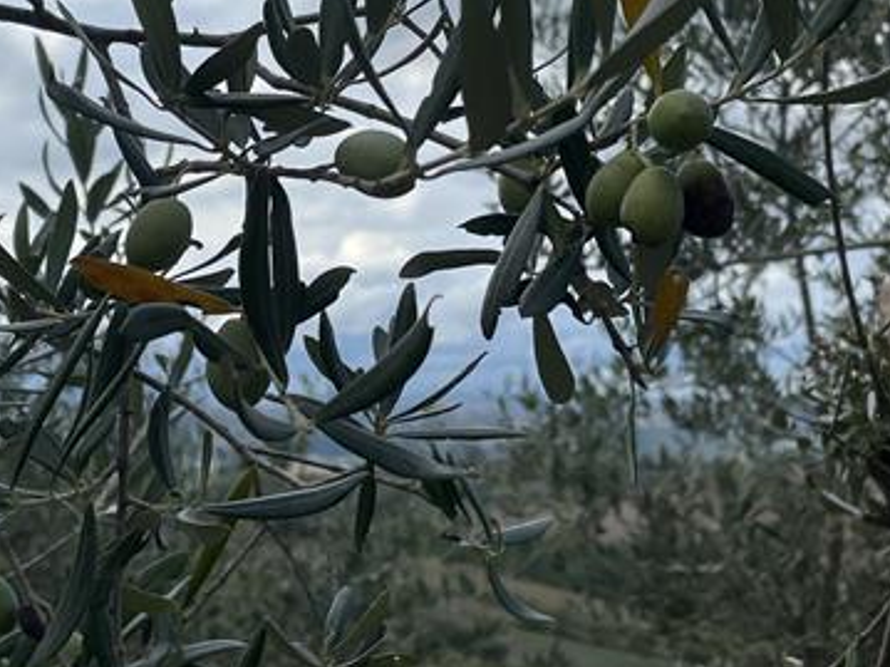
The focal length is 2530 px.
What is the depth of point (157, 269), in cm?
71.1
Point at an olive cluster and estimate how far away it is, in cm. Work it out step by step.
Location: (663, 182)
Endpoints: (633, 239), (707, 102)
Apparent size = sqrt((707 - 633)^2 + (239 - 102)^2) = 156 px
True size ≈ 4.0 cm
Distance = focal length * true size / apparent size = 2530 * 4.0 / 156 = 64.9 cm
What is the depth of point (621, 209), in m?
0.660
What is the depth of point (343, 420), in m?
0.708
